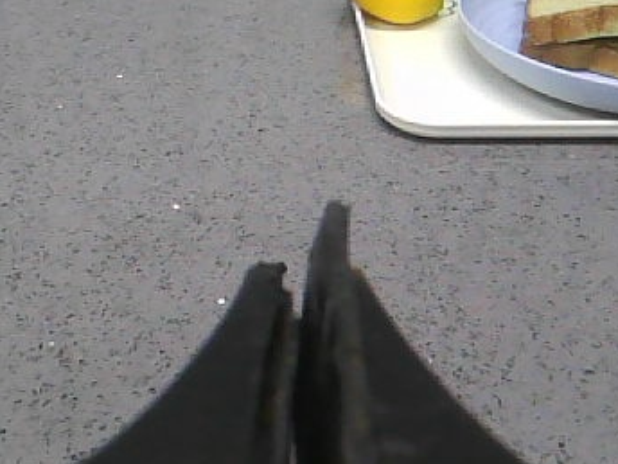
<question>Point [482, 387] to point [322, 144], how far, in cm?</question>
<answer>Approximately 18.9 cm.</answer>
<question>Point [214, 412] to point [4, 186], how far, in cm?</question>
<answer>Approximately 40.5 cm.</answer>
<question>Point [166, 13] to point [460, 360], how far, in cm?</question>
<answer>Approximately 38.5 cm.</answer>
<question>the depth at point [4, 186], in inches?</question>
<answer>Maybe 18.0 in.</answer>
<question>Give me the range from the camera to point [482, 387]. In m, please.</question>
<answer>The depth is 0.354 m.</answer>
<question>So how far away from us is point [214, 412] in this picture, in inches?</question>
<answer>Point [214, 412] sits about 3.3 in away.</answer>
